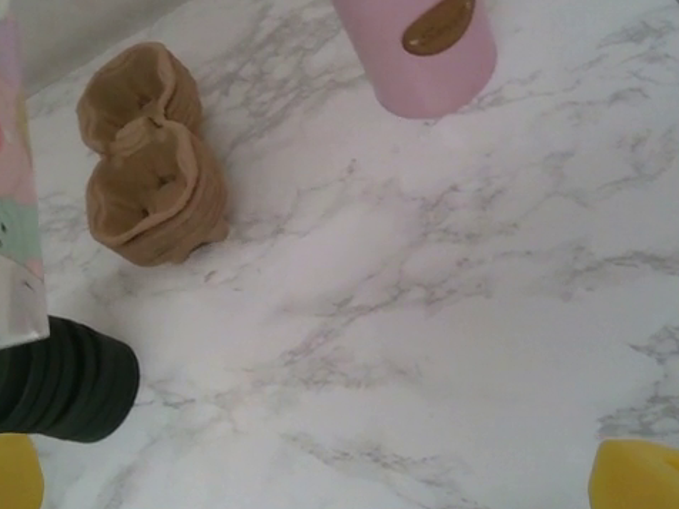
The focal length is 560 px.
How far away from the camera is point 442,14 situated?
14.88 inches

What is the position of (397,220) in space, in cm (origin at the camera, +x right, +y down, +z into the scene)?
(4.4, -2.6, 43.6)

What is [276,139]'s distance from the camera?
52.1 cm

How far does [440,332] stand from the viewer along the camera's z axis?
1.265ft

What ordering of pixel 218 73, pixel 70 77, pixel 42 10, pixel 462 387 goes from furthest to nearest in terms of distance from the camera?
pixel 70 77, pixel 42 10, pixel 218 73, pixel 462 387

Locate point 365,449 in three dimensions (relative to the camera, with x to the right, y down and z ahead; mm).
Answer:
(17, 129, 371)

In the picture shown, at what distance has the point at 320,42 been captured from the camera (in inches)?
21.82

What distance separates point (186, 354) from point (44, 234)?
0.261 meters

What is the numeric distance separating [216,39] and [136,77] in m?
0.134

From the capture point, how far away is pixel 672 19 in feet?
1.372

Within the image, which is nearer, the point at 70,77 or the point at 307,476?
the point at 307,476

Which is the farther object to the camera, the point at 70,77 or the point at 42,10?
the point at 70,77

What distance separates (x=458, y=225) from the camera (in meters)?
0.413

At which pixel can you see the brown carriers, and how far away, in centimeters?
[149,168], 47.5 centimeters

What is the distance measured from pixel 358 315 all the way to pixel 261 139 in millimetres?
211

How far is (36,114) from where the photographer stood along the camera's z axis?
705mm

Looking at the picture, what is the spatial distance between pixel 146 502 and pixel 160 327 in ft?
0.460

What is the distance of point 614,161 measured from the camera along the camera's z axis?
1.279 feet
